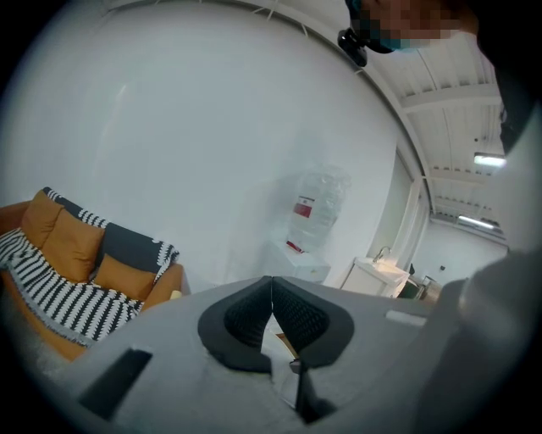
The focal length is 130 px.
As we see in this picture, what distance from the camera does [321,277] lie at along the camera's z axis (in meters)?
0.68

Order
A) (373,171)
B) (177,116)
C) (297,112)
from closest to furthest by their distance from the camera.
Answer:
1. (177,116)
2. (297,112)
3. (373,171)

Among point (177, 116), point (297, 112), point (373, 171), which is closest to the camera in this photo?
point (177, 116)

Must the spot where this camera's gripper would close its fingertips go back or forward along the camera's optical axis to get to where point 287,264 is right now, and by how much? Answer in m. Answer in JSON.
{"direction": "forward", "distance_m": 0.510}

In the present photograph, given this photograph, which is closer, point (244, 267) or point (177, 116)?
point (177, 116)

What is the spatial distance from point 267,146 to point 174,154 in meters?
0.53

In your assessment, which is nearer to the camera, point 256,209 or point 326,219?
point 326,219

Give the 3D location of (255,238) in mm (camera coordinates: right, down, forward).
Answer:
(-105, 154, 811)

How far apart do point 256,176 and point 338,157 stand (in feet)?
2.22

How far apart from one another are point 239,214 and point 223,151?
371 millimetres

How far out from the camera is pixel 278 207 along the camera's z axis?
0.82 metres

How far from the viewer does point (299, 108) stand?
28.33 inches

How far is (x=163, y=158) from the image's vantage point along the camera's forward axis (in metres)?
0.55

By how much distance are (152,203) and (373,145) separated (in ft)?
6.20

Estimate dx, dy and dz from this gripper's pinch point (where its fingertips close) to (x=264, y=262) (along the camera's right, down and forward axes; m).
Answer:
(-0.056, 0.274, 0.738)

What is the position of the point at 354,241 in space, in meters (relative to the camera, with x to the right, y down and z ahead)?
(0.850, 0.273, 1.173)

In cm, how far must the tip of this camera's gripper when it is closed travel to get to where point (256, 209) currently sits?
67.7

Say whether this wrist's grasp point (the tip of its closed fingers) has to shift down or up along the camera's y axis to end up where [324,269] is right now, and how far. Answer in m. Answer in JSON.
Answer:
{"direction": "down", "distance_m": 0.259}

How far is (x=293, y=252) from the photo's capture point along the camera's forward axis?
693 mm

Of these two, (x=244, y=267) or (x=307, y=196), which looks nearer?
(x=307, y=196)

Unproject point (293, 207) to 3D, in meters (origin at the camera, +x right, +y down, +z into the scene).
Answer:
(0.146, -0.050, 0.851)

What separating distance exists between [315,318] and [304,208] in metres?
0.63

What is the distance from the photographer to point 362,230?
1.20 metres

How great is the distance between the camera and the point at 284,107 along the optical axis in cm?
69.1

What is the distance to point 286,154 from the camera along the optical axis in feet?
2.50

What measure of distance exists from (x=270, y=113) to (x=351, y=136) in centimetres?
74.2

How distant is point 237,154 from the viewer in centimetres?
67.4
